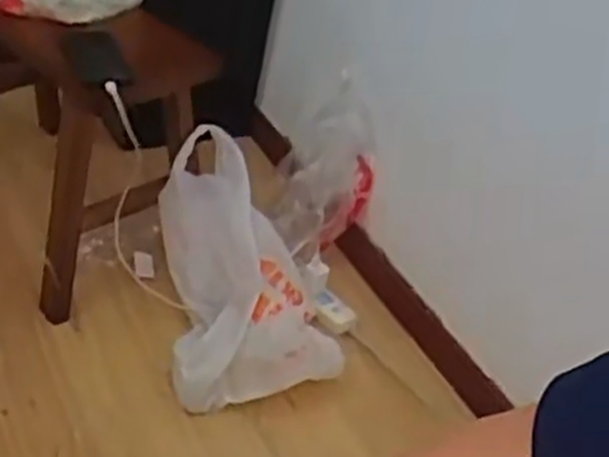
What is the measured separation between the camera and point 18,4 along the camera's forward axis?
52.60 inches

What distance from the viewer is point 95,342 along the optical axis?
1.464m

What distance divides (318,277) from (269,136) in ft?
1.282

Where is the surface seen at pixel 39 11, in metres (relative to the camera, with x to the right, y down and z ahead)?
(-0.423, -0.349, 1.357)

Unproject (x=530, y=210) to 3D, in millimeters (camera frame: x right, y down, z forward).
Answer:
(467, -38, 1947)

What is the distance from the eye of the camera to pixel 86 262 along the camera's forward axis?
61.16 inches

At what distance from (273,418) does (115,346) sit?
0.967 feet

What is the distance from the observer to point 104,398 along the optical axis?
1361mm

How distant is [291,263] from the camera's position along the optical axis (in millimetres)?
1580

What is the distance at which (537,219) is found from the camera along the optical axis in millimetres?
1942

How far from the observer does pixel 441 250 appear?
1.854 meters

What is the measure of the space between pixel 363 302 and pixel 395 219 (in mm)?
235

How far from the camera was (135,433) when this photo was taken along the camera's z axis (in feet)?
4.397

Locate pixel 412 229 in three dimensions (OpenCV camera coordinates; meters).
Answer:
(0.208, 0.001, 1.808)

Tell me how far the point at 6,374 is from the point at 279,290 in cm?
46.0

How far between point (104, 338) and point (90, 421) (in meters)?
0.190

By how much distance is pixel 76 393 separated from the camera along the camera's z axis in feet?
4.427
